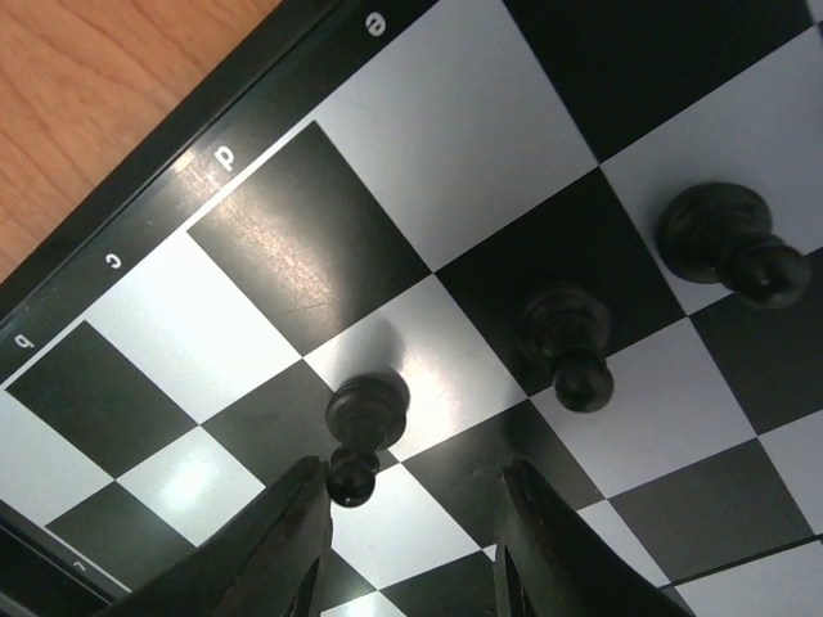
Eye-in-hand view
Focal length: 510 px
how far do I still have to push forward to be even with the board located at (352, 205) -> 0.4 in
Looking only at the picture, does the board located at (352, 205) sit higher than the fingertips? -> yes
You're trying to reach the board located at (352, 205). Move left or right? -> left
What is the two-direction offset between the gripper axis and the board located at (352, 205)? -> 0.4 in to the left and 2.0 in up
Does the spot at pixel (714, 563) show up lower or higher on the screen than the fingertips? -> lower
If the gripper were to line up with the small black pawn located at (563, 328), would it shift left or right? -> right
